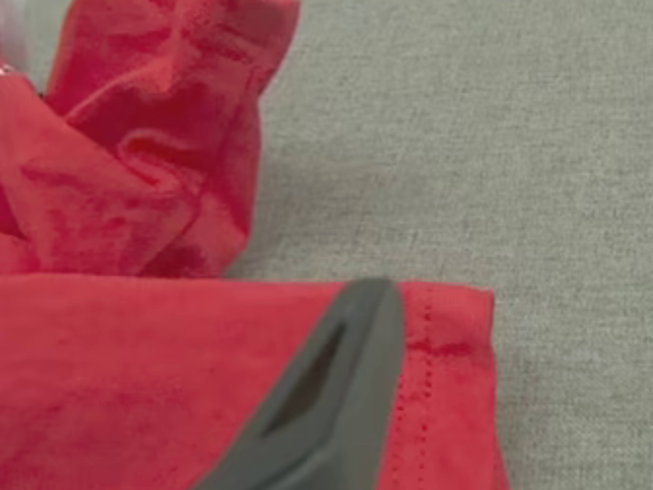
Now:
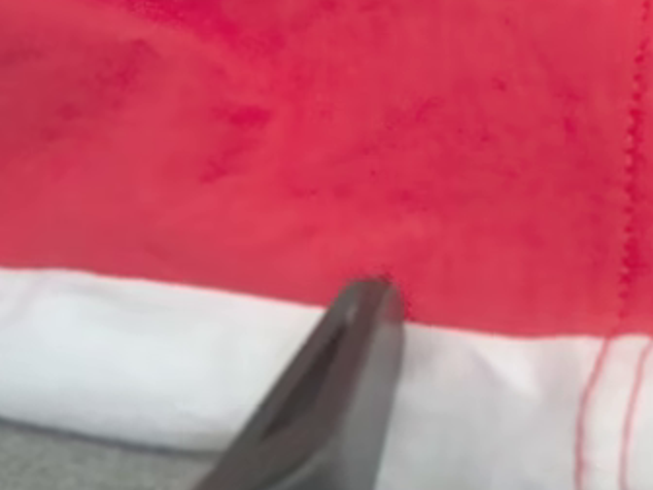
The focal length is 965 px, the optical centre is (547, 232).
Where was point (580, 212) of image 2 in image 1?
out of view
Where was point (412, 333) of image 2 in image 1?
out of view
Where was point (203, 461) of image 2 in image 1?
out of view
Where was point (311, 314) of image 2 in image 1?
out of view
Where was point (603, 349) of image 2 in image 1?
out of view
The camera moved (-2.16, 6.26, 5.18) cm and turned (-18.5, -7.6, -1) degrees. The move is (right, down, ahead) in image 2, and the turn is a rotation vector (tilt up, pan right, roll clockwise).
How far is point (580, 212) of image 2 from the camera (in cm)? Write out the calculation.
Same point in image 1: out of view, so can't triangulate
Depth ≈ 10.7 cm
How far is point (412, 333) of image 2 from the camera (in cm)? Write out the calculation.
Same point in image 1: out of view, so can't triangulate
Depth ≈ 10.8 cm
